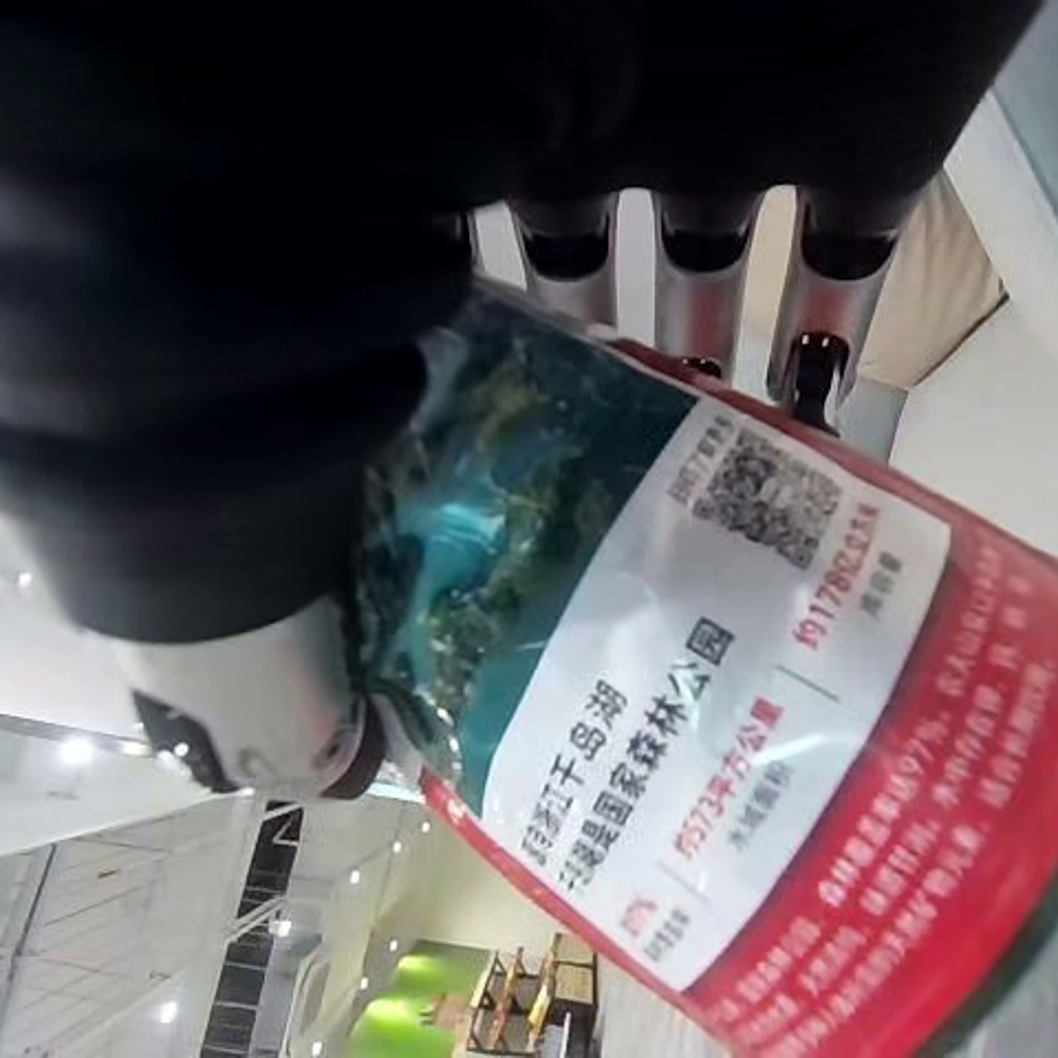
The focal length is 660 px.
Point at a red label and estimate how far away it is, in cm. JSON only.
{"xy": [821, 726], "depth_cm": 6.3}
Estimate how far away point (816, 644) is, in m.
0.065
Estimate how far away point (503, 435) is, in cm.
7.4
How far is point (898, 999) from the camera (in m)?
0.063
